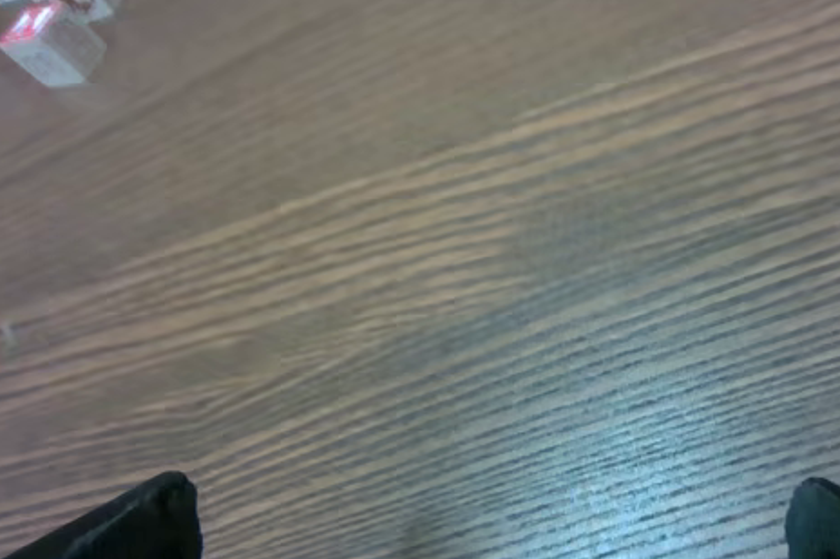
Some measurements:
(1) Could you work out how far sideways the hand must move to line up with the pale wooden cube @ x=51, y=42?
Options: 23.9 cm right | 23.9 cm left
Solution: 23.9 cm left
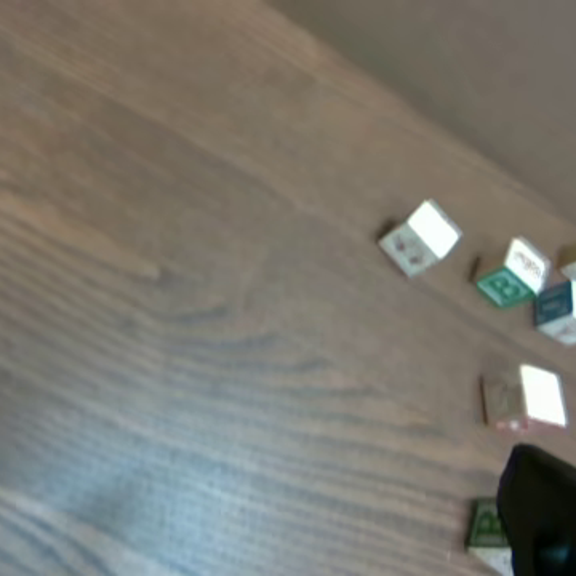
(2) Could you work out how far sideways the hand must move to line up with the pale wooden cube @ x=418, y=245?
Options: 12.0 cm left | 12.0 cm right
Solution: 12.0 cm right
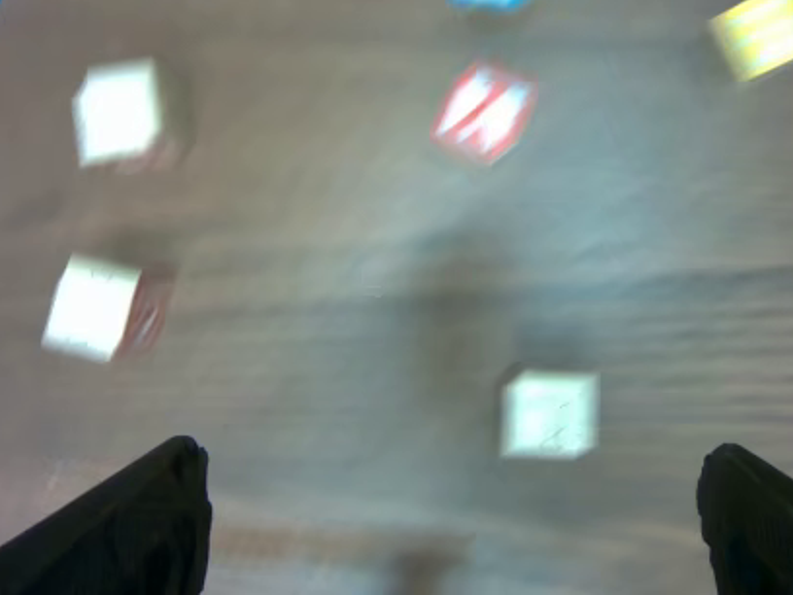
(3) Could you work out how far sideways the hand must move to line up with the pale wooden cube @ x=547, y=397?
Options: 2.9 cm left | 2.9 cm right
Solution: 2.9 cm right
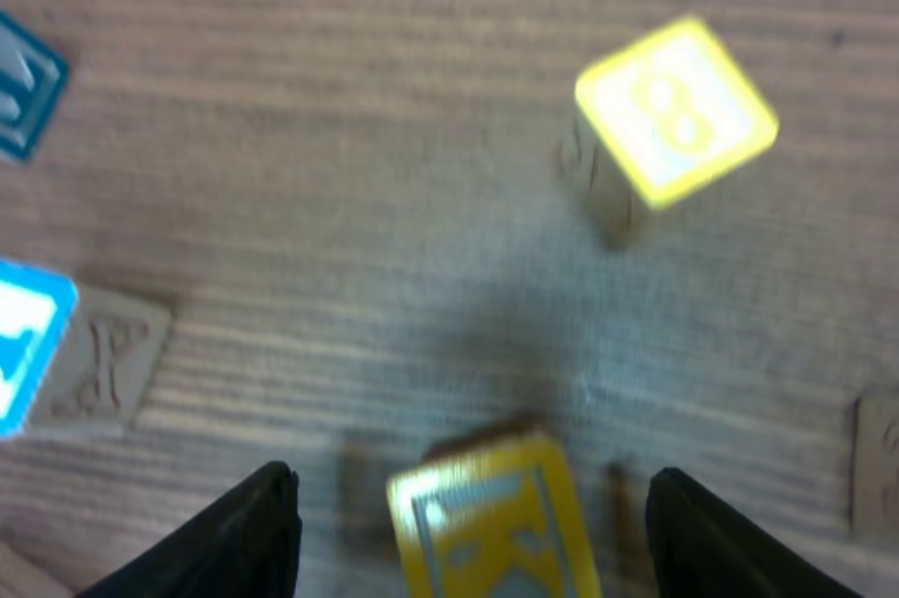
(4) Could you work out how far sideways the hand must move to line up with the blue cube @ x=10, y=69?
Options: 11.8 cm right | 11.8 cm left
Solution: 11.8 cm left
